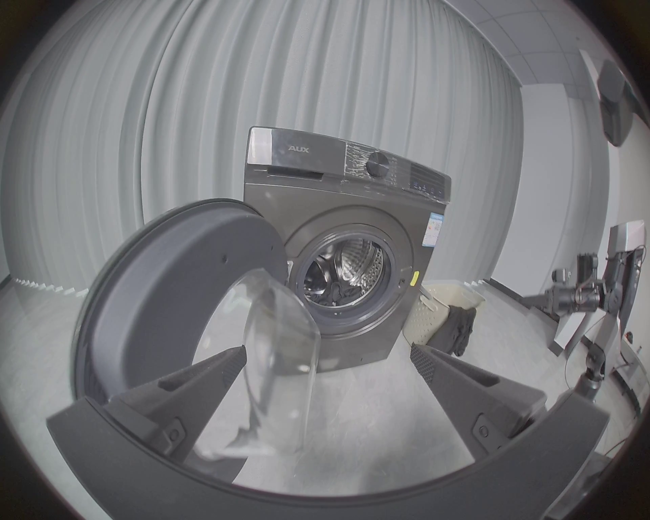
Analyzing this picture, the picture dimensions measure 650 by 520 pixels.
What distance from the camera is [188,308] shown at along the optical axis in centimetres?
10.7

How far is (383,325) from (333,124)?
0.98 m

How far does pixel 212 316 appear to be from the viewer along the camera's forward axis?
0.14 meters

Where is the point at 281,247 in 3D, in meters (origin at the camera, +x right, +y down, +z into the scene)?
(-0.083, -0.021, 0.333)

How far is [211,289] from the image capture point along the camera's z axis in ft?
0.44

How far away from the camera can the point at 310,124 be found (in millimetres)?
766

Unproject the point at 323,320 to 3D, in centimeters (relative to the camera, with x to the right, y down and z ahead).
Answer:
(-0.6, 20.3, 56.1)

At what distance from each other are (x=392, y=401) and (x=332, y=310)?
1.588 ft

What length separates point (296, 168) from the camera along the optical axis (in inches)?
13.72

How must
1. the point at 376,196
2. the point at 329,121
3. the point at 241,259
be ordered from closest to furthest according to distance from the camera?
the point at 241,259 < the point at 376,196 < the point at 329,121

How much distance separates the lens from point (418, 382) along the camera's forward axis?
664 millimetres

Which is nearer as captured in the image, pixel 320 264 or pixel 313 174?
pixel 313 174

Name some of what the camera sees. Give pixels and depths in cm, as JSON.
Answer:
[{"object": "open door", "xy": [170, 283], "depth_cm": 8.9}]

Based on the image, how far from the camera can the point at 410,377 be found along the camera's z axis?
693mm

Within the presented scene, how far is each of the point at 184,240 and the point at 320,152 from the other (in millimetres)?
344

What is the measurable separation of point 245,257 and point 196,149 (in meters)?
0.89

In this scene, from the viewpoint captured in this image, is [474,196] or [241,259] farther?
[474,196]

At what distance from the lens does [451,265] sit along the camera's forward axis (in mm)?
1503
